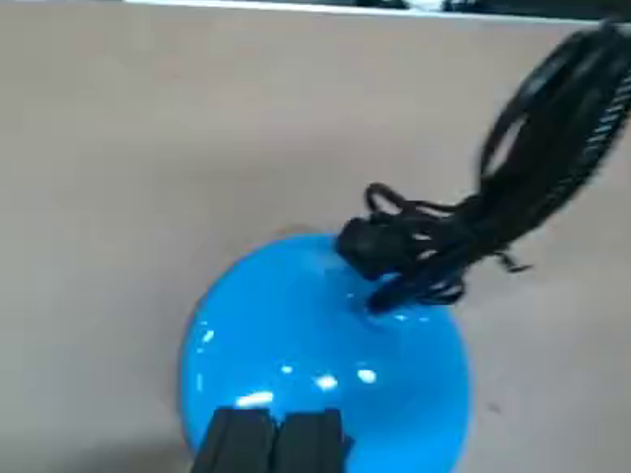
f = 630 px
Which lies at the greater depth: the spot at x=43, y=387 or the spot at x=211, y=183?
The spot at x=211, y=183

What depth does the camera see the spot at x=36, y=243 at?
0.277 metres

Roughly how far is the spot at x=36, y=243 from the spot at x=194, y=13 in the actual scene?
0.150 metres

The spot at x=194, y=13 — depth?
0.341 metres

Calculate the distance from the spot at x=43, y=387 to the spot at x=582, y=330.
0.281 metres

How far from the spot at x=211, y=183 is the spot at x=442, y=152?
0.137 metres

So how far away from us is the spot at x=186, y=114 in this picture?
0.320 metres

